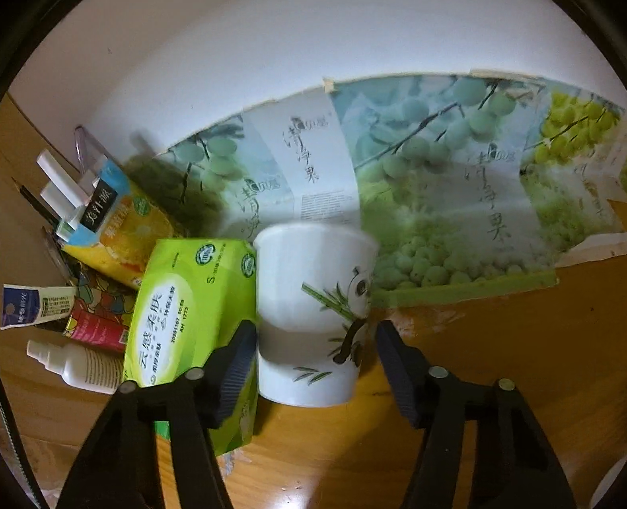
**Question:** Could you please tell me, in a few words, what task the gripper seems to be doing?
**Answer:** Grasping a cup

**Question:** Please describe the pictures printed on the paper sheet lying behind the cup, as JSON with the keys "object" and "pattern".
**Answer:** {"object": "paper sheet", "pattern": "round green fruits on branches with dark writing"}

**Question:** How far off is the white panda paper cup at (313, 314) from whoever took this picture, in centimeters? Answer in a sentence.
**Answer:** From the look of it, the white panda paper cup at (313, 314) is 10.6 cm from the camera.

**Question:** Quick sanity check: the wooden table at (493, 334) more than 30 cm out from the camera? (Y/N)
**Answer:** N

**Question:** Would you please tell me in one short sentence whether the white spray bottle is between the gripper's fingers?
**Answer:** No, the white bottle is off to the left, outside the gripper's fingers.

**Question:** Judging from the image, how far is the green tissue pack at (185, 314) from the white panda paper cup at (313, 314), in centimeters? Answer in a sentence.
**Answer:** The 3D distance between the green tissue pack at (185, 314) and the white panda paper cup at (313, 314) comes to 7.1 cm.

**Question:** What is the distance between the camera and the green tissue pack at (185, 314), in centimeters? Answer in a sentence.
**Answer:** From the viewpoint of this photo, the green tissue pack at (185, 314) is 11.7 cm away.

